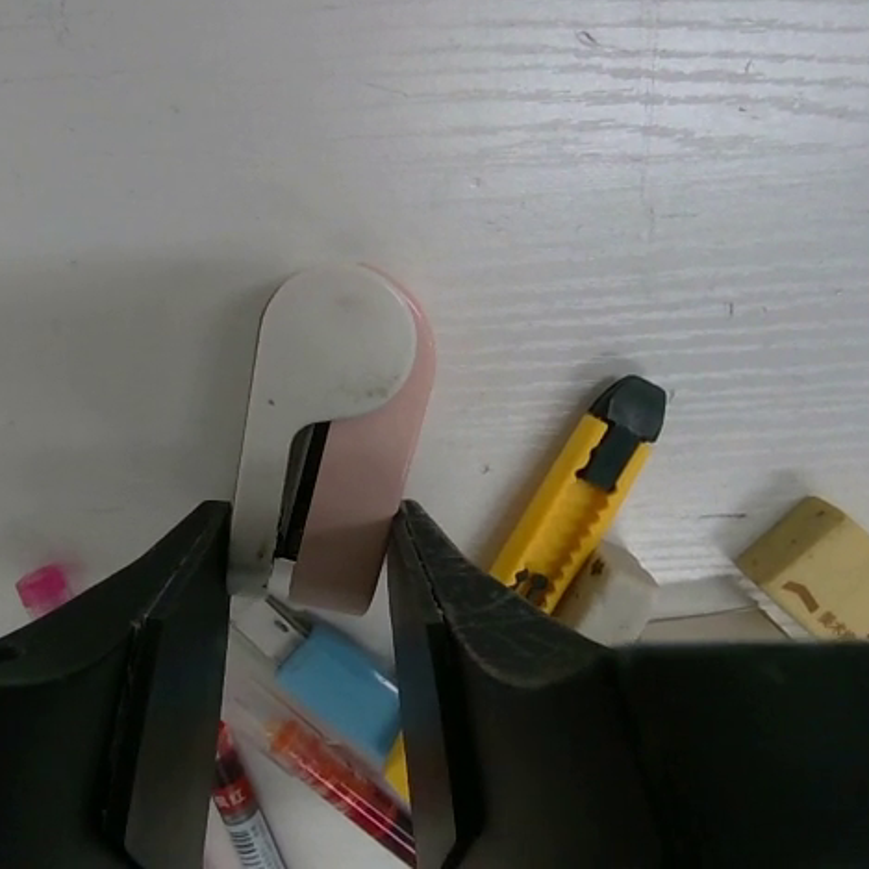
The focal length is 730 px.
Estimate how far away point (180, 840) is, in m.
0.10
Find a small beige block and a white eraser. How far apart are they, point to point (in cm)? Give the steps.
Small beige block: pixel (821, 567), depth ≈ 14.4 cm
White eraser: pixel (606, 604), depth ≈ 14.2 cm
Gap in the image plane ≈ 4.5 cm
Depth gap = 14.4 - 14.2 = 0.2 cm
Total distance = sqrt(gap in the image plane^2 + depth gap^2) = sqrt(4.5^2 + 0.2^2) = 4.5 cm
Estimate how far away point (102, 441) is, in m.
0.15
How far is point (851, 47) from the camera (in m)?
0.13
